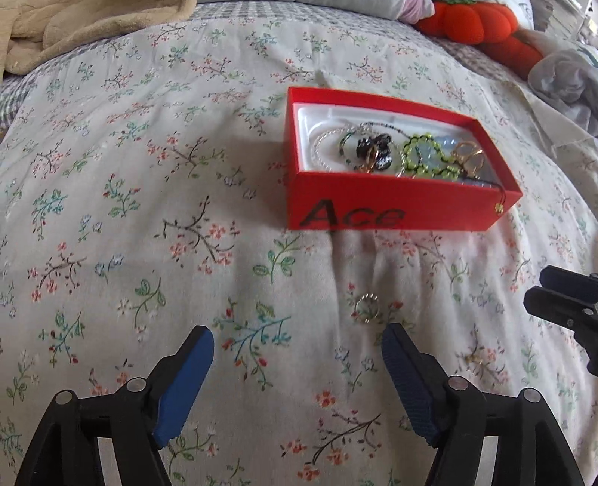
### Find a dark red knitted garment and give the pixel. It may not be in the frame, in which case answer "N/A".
N/A

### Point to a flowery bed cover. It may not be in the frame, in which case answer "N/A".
(112, 209)

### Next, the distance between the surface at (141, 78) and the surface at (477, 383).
52.9 centimeters

